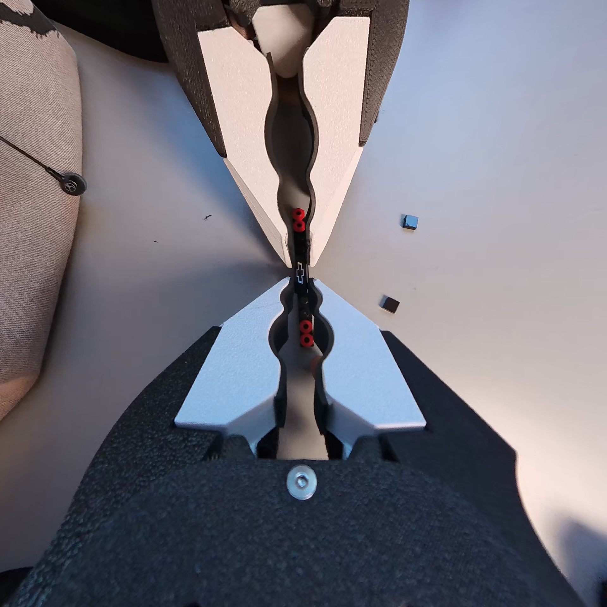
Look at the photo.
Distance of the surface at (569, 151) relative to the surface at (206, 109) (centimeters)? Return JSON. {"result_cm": 23.1}
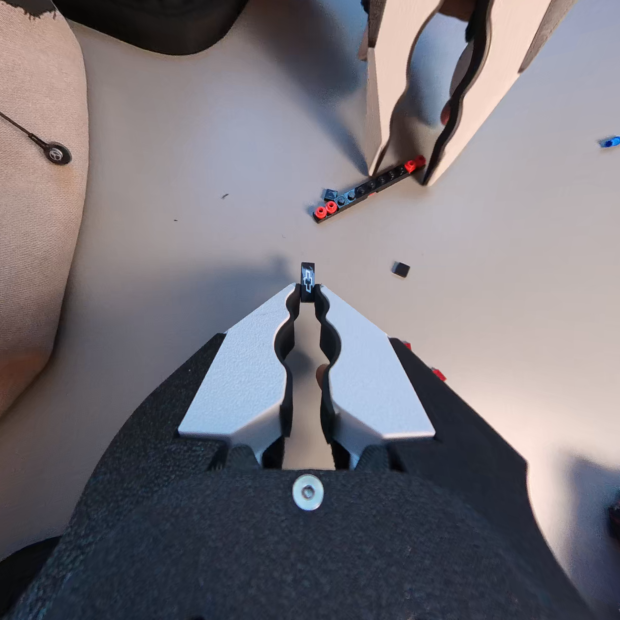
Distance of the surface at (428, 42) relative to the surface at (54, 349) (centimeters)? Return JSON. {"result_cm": 35.2}
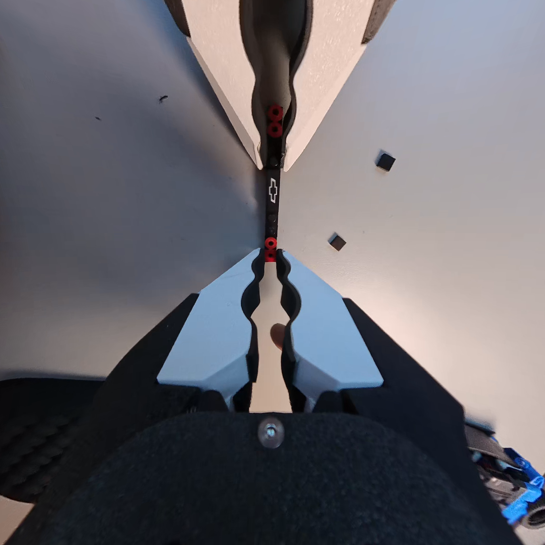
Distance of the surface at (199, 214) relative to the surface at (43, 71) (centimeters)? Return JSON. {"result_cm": 10.3}
